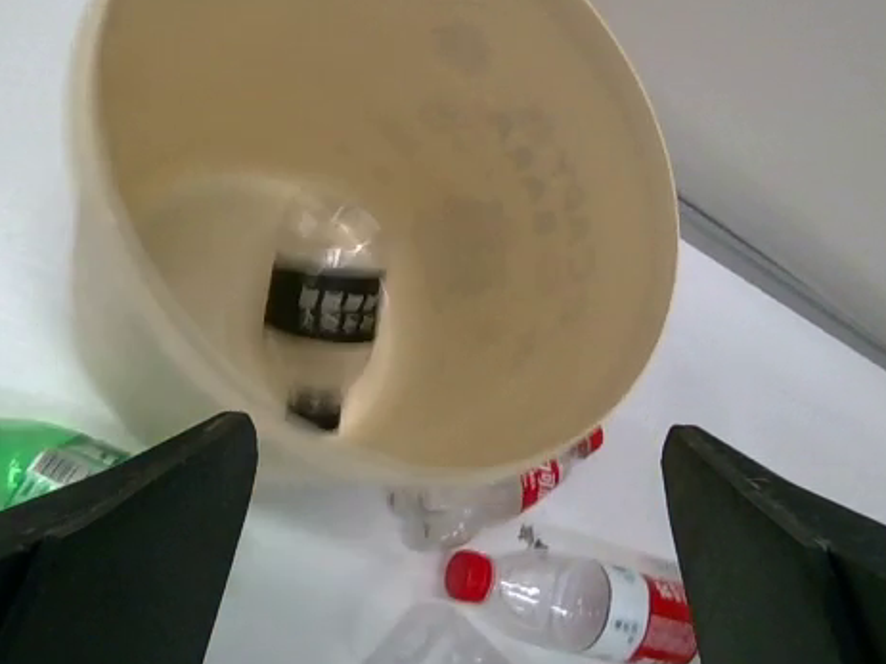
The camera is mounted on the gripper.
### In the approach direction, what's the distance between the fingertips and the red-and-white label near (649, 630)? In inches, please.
3.8 in

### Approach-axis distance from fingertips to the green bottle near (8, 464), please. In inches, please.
3.7 in

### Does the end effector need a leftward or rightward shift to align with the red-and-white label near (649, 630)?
right

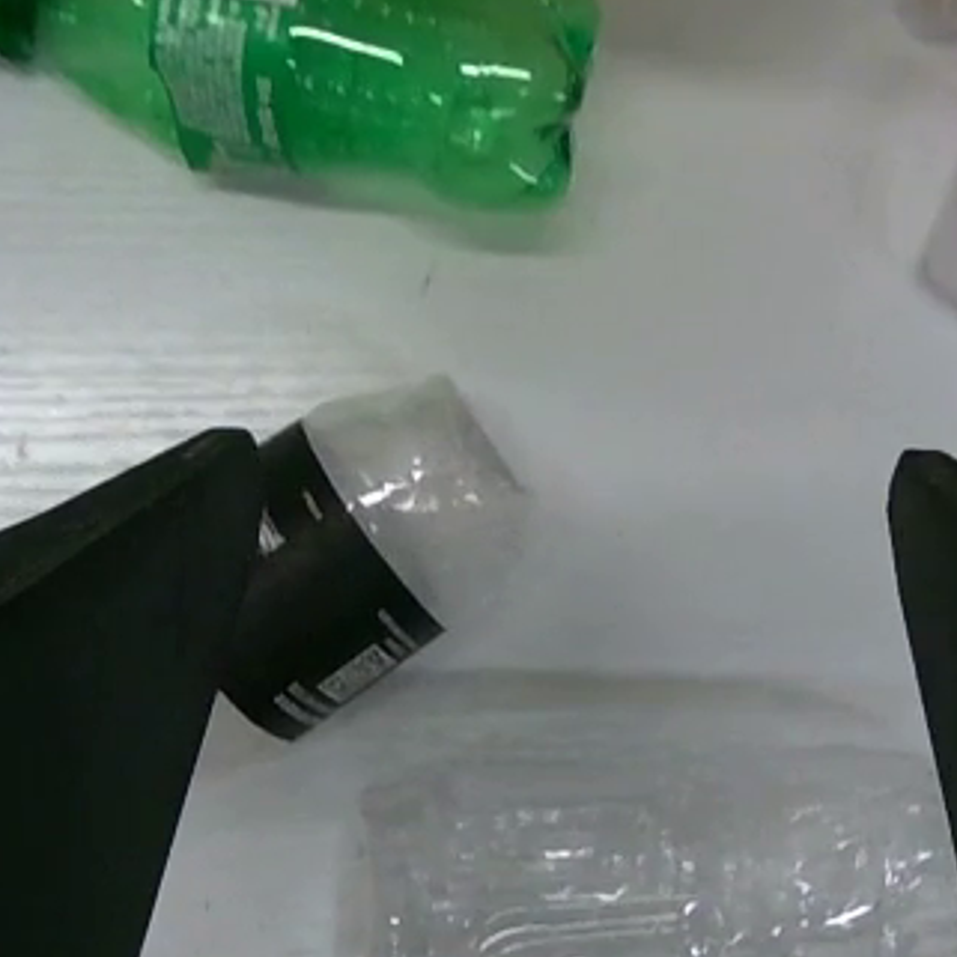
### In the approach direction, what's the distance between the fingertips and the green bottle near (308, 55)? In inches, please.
5.1 in

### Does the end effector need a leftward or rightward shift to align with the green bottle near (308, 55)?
left

